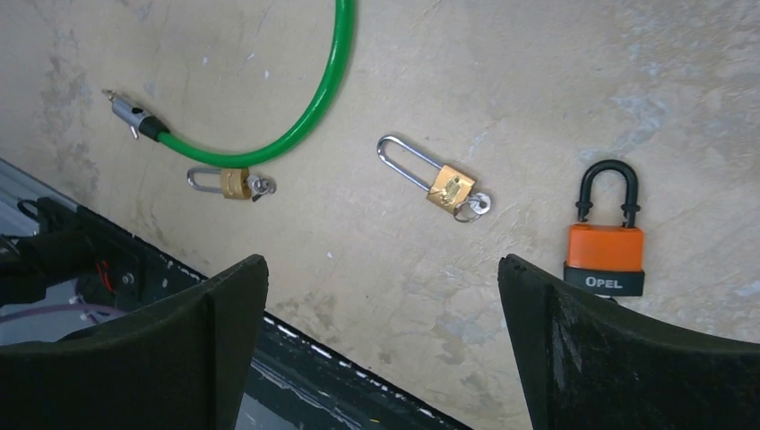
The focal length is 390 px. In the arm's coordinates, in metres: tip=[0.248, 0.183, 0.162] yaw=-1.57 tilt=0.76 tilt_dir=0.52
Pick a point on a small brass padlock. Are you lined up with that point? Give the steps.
Small brass padlock: at (450, 190)
Where the gripper would land if it went straight down: (474, 193)
Error right in the picture: about -0.015 m
Error up in the picture: about 0.003 m
Picture right, in the arm's axes = (cos(yaw), sin(yaw)) = (cos(-1.57), sin(-1.57)) = (0.001, -1.000)
Picture up, in the arm's axes = (-sin(yaw), cos(yaw)) = (1.000, 0.001)
Move = error right * picture right + error up * picture up = -0.015 * (0.001, -1.000) + 0.003 * (1.000, 0.001) = (0.003, 0.015) m
Goal = tip + move = (0.248, 0.183) + (0.003, 0.015) = (0.251, 0.198) m
Length of the move = sqrt(0.003^2 + 0.015^2) = 0.015 m
Lined up (within 0.02 m)? 0.015 < 0.02, so yes
